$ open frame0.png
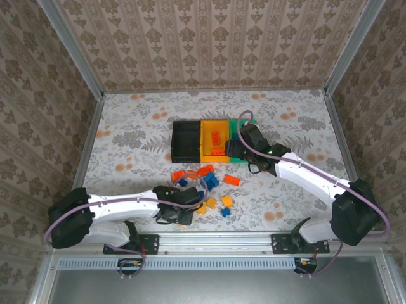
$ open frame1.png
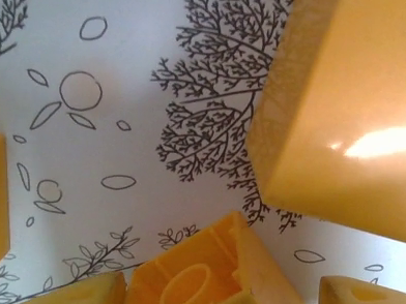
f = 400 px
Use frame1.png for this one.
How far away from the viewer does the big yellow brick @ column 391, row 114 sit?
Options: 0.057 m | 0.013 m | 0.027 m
0.057 m
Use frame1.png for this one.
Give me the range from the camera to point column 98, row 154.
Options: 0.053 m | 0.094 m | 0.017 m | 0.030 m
0.094 m
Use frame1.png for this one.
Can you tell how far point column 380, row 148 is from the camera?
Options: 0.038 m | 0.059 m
0.059 m
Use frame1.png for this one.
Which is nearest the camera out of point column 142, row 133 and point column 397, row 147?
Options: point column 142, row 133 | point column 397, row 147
point column 397, row 147
